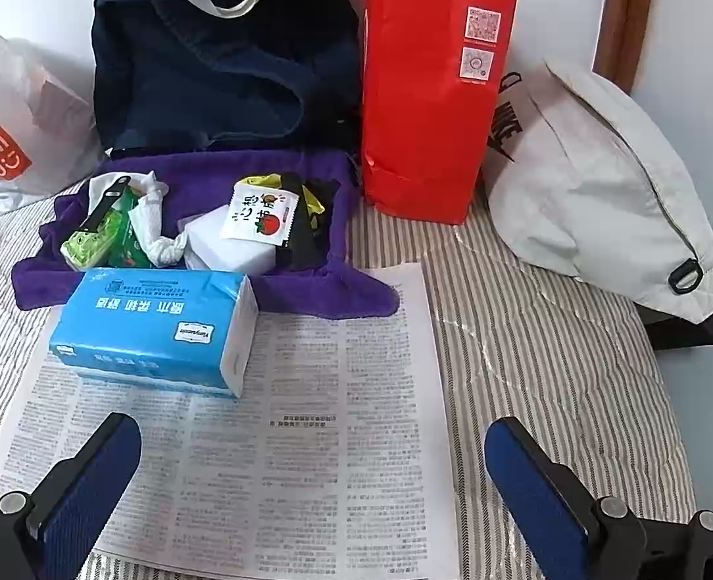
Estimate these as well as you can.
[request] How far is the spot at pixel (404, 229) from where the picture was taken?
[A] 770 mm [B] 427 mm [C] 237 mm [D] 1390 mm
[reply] [B]
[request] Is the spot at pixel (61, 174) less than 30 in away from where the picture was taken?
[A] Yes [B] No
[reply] [A]
